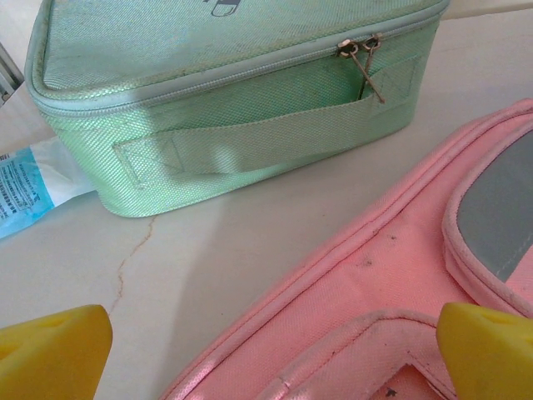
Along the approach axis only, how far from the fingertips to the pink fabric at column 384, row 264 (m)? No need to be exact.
0.04 m ahead.
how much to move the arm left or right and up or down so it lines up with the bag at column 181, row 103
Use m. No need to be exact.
Go 0.05 m left and 0.04 m up.
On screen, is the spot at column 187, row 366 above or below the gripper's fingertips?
The spot at column 187, row 366 appears below the gripper's fingertips in the photo.
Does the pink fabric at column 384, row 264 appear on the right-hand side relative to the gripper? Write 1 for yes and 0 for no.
1
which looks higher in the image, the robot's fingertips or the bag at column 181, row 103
The bag at column 181, row 103 is higher in the image.
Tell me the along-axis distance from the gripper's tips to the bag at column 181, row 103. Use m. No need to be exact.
0.10 m in the pointing direction.
